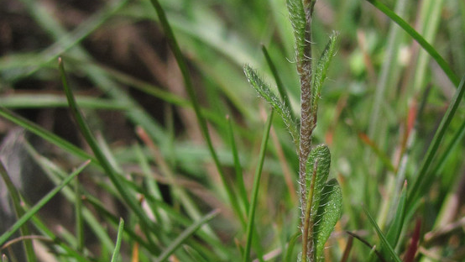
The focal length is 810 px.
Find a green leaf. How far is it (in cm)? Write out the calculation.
Location: (323, 69)
Edge pixels: (313, 112), (334, 33)
Size in the image = sqrt((334 - 313)^2 + (112 - 33)^2) = 82 px
Real size: about 1.1 cm
Distance = focal length * real size / size in the image = 810 * 1.1 / 82 = 10.9 cm
